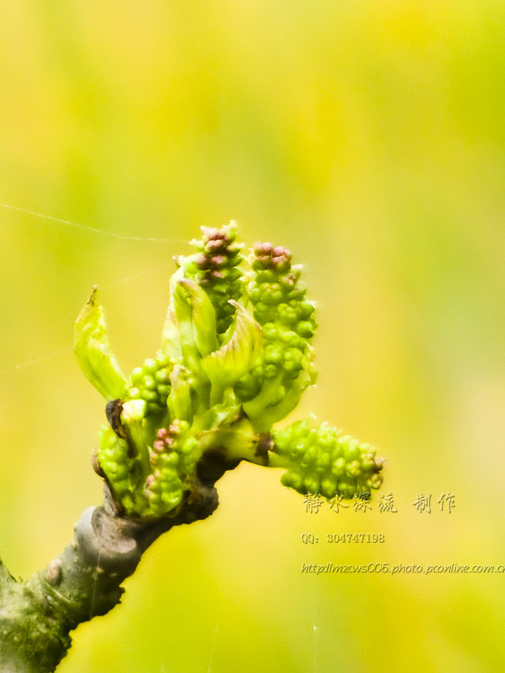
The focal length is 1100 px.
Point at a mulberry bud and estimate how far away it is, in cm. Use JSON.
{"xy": [325, 461], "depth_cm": 11.1}
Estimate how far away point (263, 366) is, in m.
0.113
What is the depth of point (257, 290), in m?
0.114
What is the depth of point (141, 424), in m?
0.114
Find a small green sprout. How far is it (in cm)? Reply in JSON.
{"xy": [218, 385], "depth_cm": 11.3}
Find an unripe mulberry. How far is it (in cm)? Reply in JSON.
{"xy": [278, 319], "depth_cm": 11.4}
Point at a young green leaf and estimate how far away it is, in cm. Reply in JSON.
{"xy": [97, 351], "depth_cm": 11.7}
